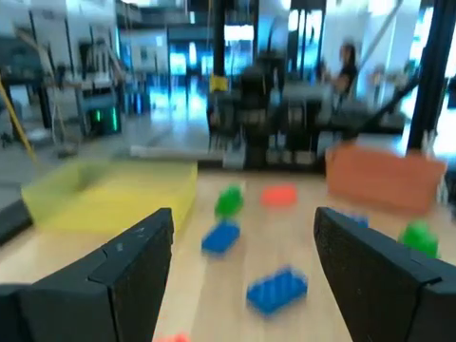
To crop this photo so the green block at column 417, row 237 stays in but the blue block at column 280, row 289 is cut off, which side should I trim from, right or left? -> left
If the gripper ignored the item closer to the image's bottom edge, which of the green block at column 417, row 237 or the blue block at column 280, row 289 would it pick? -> the green block
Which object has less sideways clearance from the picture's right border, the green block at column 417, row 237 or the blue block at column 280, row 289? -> the green block
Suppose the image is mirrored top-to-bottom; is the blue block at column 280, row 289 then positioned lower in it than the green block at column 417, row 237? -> no
